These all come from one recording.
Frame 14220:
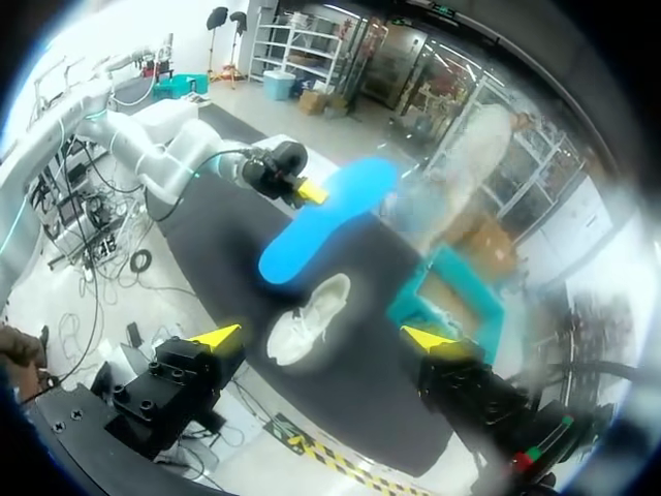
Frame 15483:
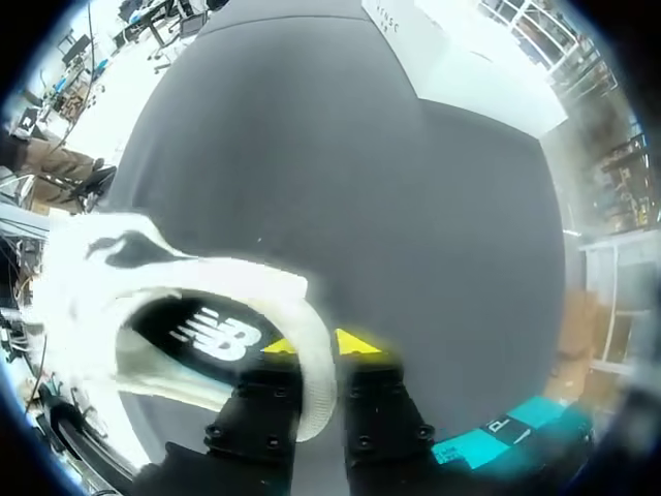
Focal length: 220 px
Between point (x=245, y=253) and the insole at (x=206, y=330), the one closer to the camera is the insole at (x=206, y=330).
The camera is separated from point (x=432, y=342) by 175 millimeters.
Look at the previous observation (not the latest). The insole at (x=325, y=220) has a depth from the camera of 305 millimeters.
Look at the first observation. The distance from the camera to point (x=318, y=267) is 689 millimeters.
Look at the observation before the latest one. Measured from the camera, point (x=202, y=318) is 1144 millimeters away.
